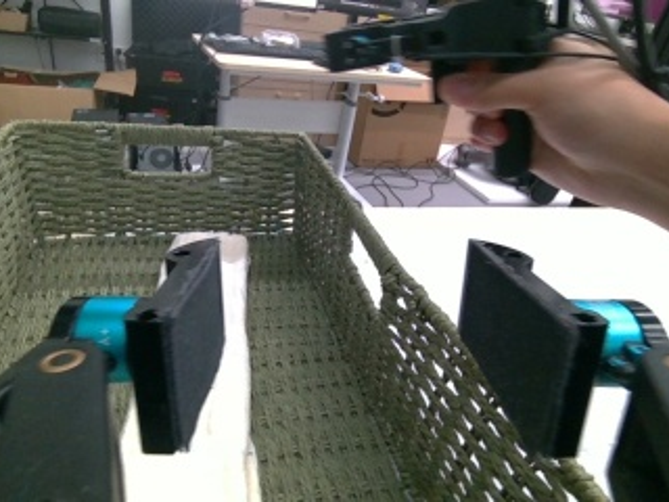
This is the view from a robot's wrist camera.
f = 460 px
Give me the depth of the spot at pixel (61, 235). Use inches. It's 16 in away.
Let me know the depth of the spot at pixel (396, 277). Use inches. It's about 10 in away.
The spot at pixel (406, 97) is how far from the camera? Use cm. 244 cm.
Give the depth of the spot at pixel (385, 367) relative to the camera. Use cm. Looks like 28 cm.
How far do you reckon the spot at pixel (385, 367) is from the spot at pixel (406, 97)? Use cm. The distance is about 236 cm.
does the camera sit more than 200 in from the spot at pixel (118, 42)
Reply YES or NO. NO.
